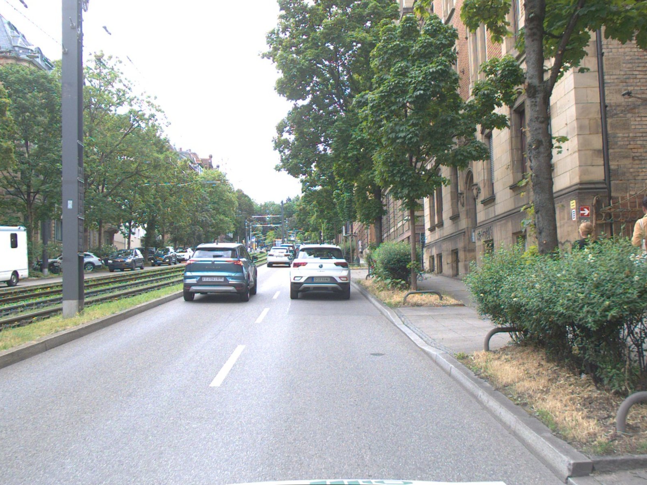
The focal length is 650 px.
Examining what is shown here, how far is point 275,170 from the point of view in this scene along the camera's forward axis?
2458 cm

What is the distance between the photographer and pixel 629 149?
13.0m

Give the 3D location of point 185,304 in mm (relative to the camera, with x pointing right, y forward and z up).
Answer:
(-3697, 17443, -1574)

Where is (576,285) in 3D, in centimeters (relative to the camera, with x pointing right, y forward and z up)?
(199, 513, -32)

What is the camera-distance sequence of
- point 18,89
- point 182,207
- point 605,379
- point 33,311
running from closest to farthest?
point 605,379 → point 33,311 → point 18,89 → point 182,207

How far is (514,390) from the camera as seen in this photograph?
6234mm

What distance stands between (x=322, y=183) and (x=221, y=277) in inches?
1210

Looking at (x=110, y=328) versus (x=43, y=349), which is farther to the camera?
(x=110, y=328)

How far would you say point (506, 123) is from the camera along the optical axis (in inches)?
644

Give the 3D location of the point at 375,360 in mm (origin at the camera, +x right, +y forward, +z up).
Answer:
(720, 9053, -1561)

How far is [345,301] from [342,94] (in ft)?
29.9

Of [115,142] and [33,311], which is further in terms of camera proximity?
[115,142]

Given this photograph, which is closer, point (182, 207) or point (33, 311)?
point (33, 311)

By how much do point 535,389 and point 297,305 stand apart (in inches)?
452

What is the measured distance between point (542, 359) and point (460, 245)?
1663cm

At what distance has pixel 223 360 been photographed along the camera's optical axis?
907 cm

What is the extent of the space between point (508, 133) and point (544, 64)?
11.2 metres

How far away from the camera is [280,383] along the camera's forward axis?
740 centimetres

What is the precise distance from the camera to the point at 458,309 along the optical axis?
14.1 metres

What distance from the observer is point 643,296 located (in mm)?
4244

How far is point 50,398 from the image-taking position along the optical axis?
22.0 feet

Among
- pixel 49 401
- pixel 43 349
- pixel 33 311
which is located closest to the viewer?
pixel 49 401

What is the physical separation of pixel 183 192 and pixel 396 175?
182 ft
